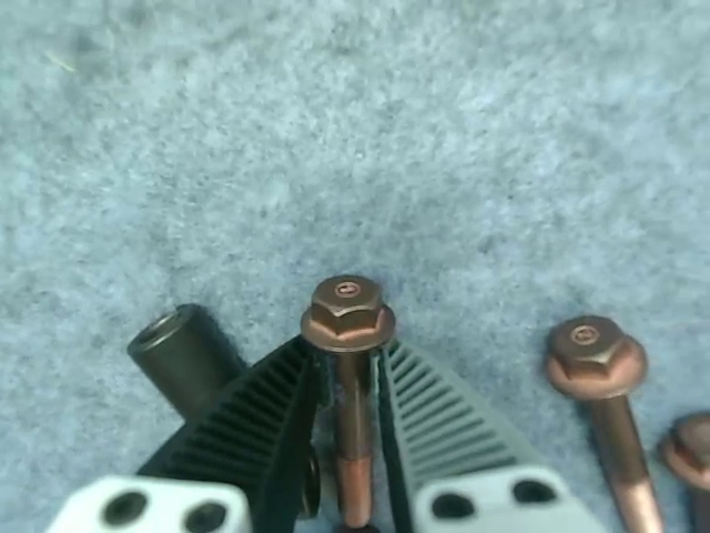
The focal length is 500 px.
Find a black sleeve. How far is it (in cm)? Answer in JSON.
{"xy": [183, 353], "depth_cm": 10.8}
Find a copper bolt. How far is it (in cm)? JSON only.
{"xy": [348, 315], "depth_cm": 10.2}
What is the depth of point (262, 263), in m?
0.11
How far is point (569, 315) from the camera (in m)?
0.12
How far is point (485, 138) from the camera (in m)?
0.10
